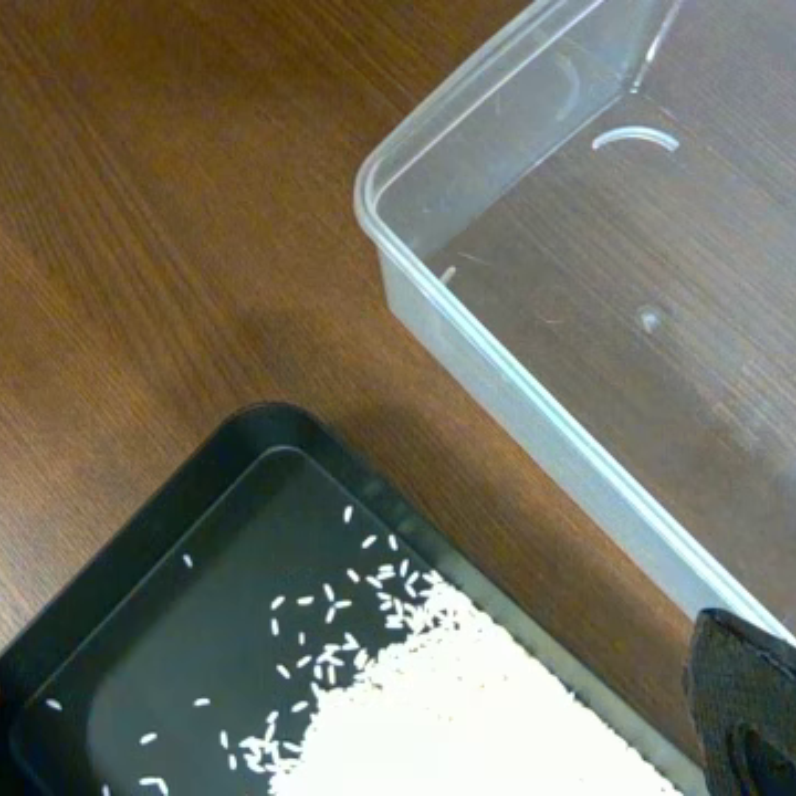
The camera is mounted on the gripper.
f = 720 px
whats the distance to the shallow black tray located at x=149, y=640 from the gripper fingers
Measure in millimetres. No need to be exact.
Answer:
about 218 mm
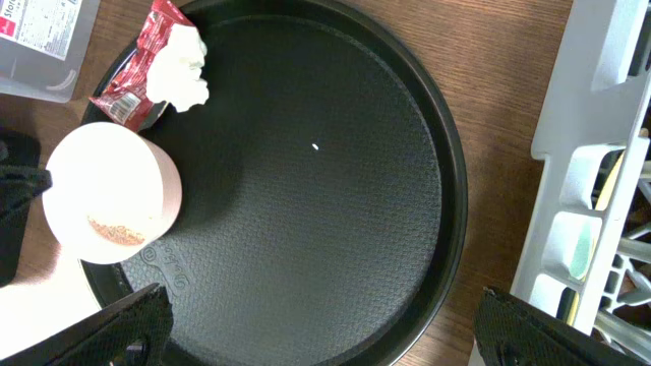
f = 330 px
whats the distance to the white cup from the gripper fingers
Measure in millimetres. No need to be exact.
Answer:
about 299 mm
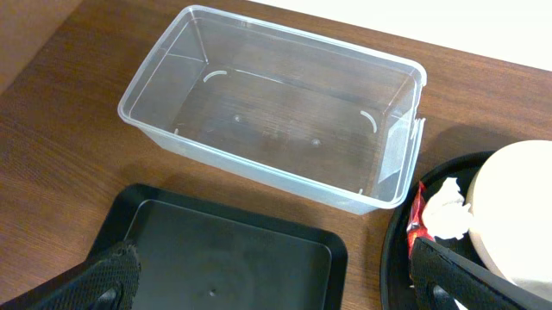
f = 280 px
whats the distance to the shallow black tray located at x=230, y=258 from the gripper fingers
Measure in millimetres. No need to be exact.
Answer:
about 257 mm
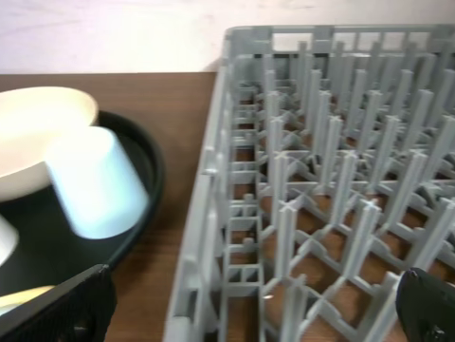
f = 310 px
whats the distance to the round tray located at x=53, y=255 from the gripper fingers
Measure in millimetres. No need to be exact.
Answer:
about 260 mm
